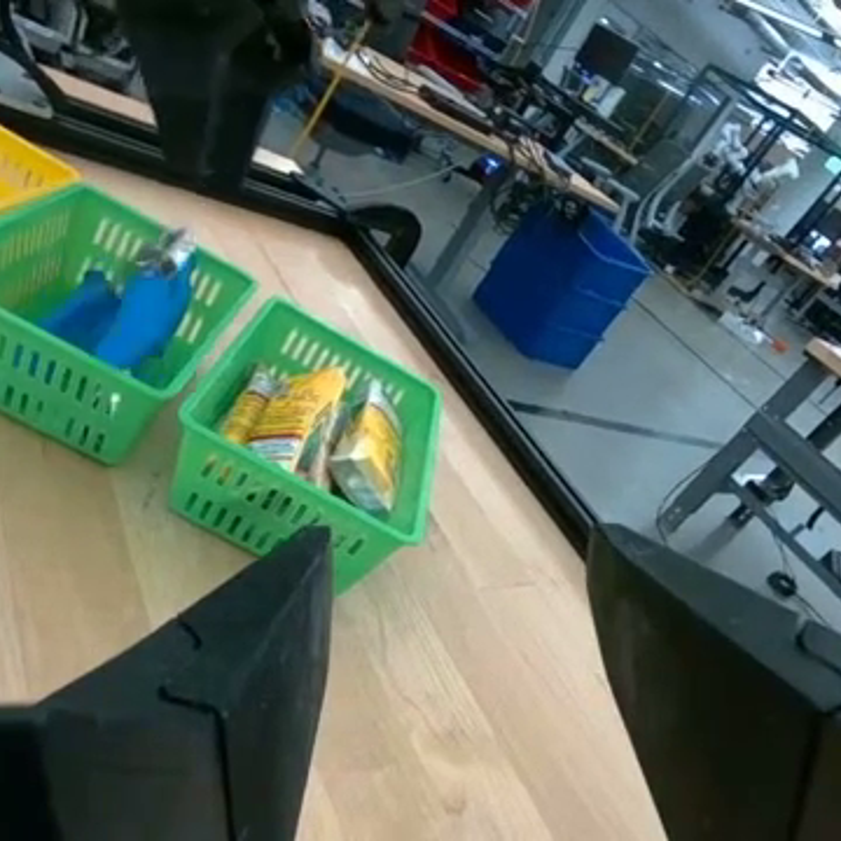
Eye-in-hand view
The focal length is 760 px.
Along the gripper's pointing direction, would the end green basket at x=5, y=269 lie beyond a 60 cm advance?
A: No B: Yes
A
Tell me whether the jaws would still fall short of the yellow packet at x=370, y=447 once pushed 20 cm along their axis.
A: No B: Yes
B
Based on this wrist cam shot, is the end green basket at x=5, y=269 left of where the TCP is now?
A: Yes B: No
A
Looking at this frame, should the TCP go left to align with the yellow packet at x=370, y=447?
A: Yes B: No
A
